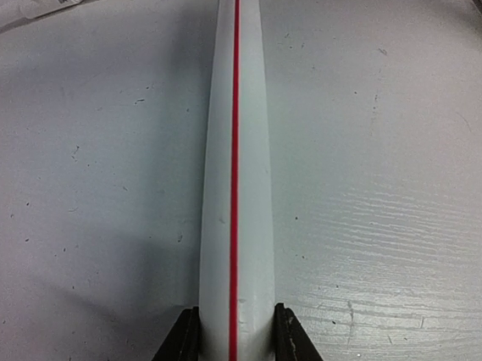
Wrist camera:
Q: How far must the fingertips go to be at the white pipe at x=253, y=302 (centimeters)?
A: 1.0 centimeters
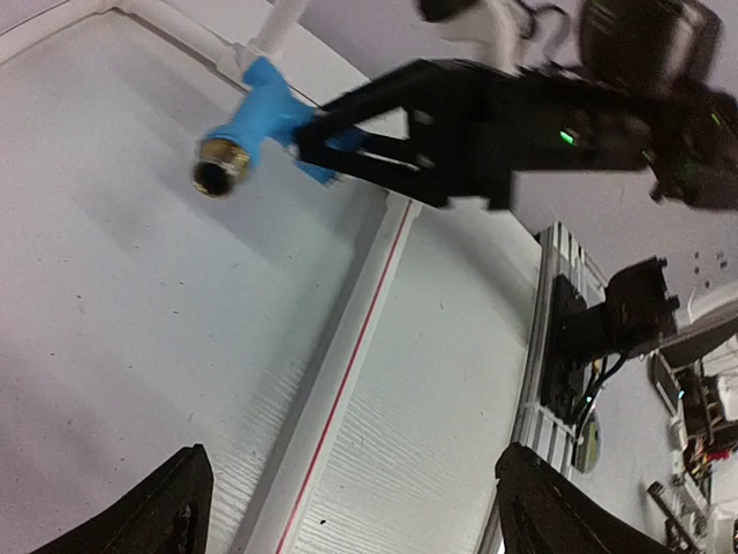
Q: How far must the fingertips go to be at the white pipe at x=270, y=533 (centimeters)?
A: 14.6 centimeters
